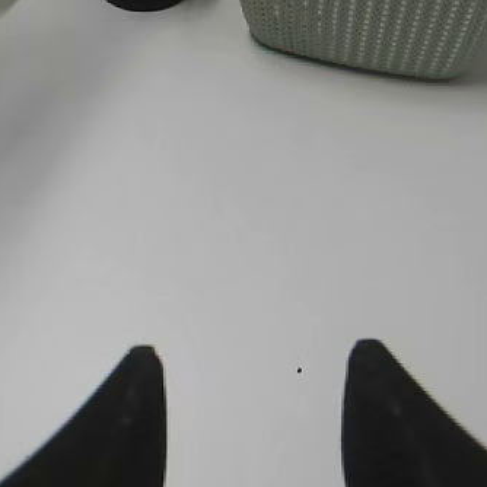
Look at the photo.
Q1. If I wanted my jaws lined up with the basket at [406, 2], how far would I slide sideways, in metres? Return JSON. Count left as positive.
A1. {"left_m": -0.100}

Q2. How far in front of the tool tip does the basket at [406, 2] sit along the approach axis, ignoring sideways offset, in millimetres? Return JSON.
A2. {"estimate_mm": 376}

